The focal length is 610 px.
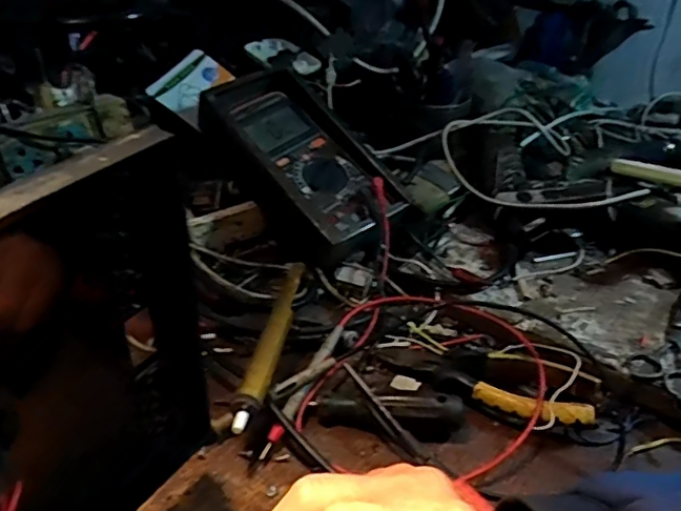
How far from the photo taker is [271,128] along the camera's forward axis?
595 millimetres

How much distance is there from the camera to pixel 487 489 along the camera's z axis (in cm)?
38.3

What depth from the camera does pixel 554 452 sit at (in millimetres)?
406

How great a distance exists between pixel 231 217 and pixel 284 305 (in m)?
0.150

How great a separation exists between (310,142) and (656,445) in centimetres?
39.0

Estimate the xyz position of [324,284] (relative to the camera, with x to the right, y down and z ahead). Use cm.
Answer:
(-1.5, 2.6, 54.2)

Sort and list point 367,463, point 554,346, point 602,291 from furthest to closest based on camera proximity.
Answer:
point 602,291, point 554,346, point 367,463

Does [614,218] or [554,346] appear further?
[614,218]

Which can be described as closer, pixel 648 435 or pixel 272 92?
pixel 648 435

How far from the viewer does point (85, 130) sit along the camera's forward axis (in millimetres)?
541

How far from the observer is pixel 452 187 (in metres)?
0.636

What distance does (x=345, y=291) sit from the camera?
0.538 m

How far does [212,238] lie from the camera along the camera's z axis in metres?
0.579

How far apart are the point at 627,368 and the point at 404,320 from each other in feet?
0.553

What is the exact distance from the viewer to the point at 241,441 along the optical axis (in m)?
0.407

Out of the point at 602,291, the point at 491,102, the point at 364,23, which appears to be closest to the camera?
the point at 602,291

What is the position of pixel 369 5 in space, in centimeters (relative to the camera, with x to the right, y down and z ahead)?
(4.1, -35.8, 86.8)

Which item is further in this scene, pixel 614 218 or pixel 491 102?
pixel 491 102

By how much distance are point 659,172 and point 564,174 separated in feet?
0.300

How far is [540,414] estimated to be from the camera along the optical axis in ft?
1.339

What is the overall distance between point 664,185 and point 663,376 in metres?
0.242

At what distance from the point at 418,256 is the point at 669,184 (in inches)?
10.09

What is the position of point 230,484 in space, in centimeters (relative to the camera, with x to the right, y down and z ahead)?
(-6.9, 14.3, 38.0)
